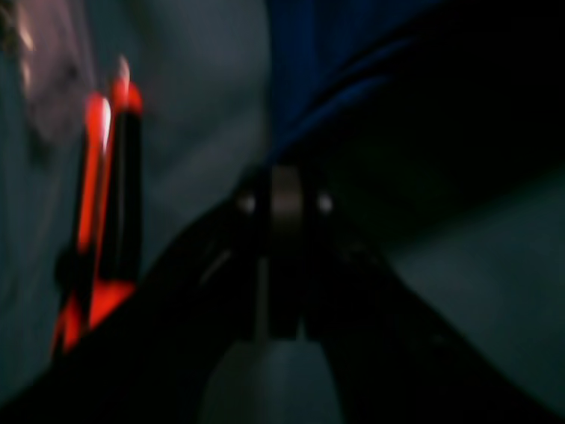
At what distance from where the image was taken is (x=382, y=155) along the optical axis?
0.454 feet

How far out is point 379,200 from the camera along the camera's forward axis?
137 mm

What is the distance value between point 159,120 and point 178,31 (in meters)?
0.045

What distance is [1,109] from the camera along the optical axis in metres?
0.286

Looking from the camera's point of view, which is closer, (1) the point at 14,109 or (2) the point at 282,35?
(2) the point at 282,35

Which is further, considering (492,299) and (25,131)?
(25,131)

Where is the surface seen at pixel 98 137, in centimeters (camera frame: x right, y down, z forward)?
(-9.2, -3.7, 20.3)

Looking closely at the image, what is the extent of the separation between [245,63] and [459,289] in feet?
0.405

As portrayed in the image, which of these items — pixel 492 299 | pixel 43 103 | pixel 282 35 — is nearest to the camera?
pixel 492 299

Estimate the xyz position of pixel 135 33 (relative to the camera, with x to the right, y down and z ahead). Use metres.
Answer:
(-0.078, -0.095, 0.220)

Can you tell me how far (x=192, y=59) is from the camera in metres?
0.193

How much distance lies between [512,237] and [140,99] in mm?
177

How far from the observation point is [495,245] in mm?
116

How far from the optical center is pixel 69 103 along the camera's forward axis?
8.96 inches

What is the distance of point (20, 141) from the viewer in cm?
26.2

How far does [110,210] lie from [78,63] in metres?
0.098

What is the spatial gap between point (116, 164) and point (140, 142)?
17 millimetres

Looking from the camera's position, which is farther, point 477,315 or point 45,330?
point 45,330

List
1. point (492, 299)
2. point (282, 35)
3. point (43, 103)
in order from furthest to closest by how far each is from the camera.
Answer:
point (43, 103)
point (282, 35)
point (492, 299)

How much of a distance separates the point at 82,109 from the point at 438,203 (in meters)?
0.192

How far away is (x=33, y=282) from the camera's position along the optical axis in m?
0.222

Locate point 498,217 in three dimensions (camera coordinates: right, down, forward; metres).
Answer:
(0.063, 0.002, 0.118)

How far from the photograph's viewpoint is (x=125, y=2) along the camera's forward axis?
0.756 feet
